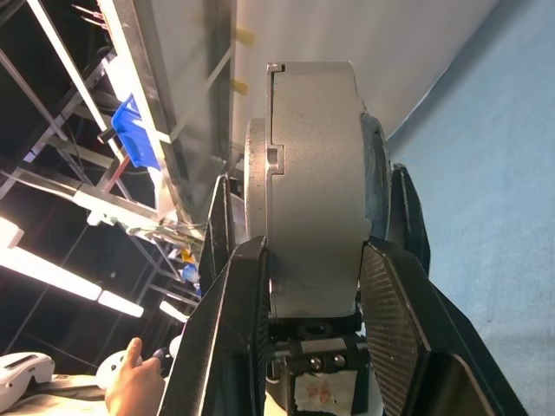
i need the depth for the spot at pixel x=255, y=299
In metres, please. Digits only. 0.069
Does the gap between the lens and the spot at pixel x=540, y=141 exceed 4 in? yes
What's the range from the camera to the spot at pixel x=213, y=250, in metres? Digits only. 0.113
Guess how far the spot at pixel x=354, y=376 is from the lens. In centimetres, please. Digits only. 11.3
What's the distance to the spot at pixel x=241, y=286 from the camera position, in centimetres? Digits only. 7.2
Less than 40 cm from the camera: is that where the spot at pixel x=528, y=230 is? yes
